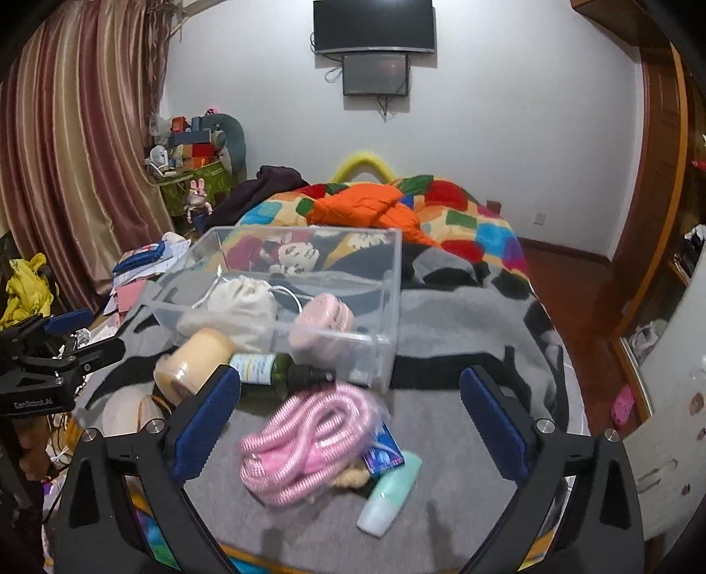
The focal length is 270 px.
Question: Would the green bottle near [273, 367] be more than 14 centimetres from the camera in this shot?
Answer: Yep

Question: depth from camera for the mint tube near [388, 497]
(in cm) A rough figure will do. Don't use digits.
Answer: Fifteen centimetres

Question: Camera-to-white cloth pouch near [243, 298] range in cm? A rough figure will do. Don't use digits.
Answer: Twenty-seven centimetres

Question: How much further from the lens than the pink round case near [322, 318] is the blanket near [464, 318] in cm? A rough figure will do. Don't use digits.
Answer: Seven centimetres

Question: Less than 60 centimetres between the lens and the surface at [309, 61]?
Answer: Nope

